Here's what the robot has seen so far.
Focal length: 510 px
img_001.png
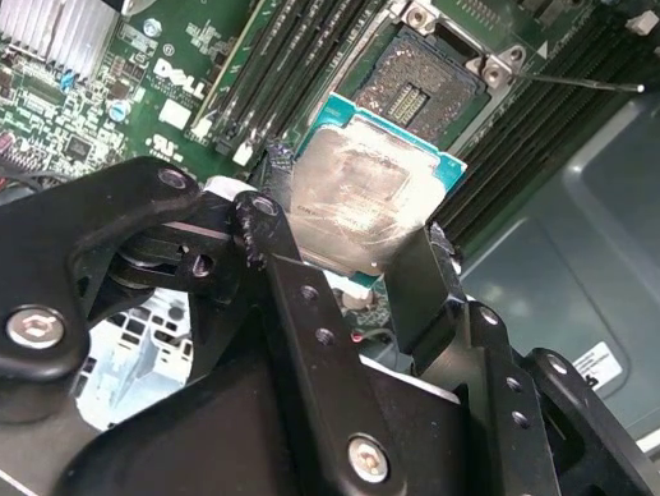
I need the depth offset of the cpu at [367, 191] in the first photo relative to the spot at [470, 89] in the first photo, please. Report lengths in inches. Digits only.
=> -4.1
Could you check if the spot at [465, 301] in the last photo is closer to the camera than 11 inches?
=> Yes.
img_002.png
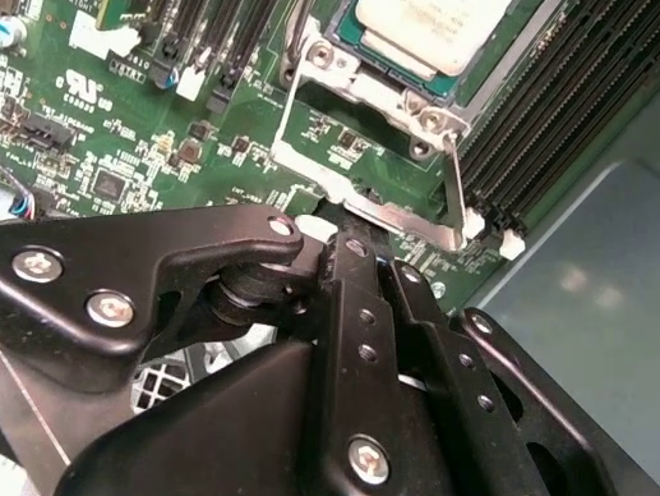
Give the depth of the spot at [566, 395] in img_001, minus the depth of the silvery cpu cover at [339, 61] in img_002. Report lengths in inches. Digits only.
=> -2.6
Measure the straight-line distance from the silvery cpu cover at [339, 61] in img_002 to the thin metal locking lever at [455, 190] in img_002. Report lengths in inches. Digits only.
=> 2.4
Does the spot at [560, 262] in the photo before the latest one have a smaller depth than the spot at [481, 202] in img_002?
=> No.
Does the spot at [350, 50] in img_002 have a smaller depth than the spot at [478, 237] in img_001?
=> Yes.
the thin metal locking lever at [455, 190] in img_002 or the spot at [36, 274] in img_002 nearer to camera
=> spot at [36, 274] in img_002
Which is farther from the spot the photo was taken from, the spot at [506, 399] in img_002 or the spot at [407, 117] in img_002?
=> spot at [407, 117] in img_002
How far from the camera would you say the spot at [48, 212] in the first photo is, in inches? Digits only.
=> 3.1
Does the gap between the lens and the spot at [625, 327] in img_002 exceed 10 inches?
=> No.
